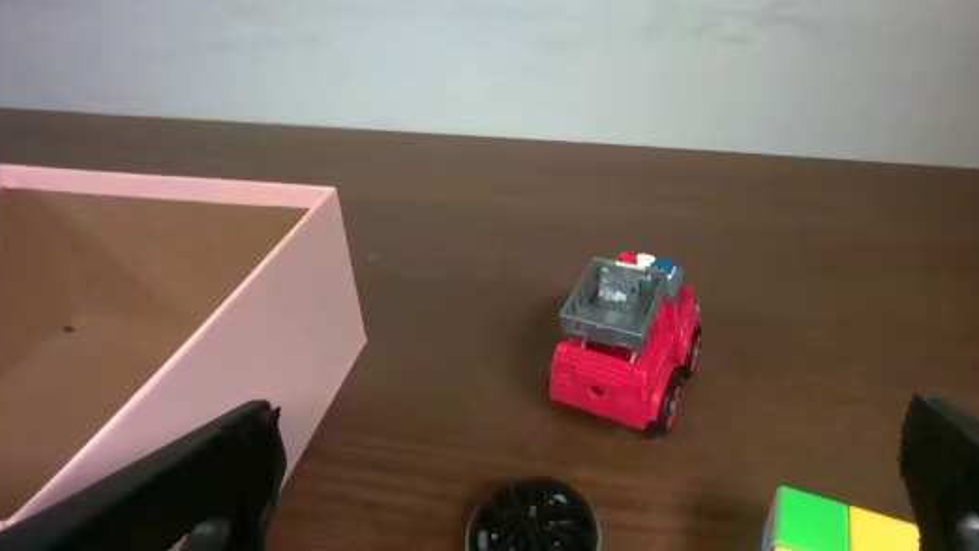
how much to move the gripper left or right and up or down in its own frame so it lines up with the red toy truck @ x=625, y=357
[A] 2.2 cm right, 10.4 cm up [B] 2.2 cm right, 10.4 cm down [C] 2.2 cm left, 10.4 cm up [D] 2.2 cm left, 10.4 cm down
[B] 2.2 cm right, 10.4 cm down
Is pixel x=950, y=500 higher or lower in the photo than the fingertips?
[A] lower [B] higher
[A] lower
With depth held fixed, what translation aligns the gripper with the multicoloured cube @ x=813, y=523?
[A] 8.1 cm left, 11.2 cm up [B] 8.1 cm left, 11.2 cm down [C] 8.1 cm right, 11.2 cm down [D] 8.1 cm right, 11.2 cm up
[C] 8.1 cm right, 11.2 cm down
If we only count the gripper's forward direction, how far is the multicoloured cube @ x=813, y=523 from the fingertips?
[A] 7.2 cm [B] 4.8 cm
[A] 7.2 cm
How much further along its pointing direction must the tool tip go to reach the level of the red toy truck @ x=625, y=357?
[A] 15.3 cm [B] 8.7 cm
[A] 15.3 cm
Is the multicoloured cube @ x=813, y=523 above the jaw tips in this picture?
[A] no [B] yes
[A] no
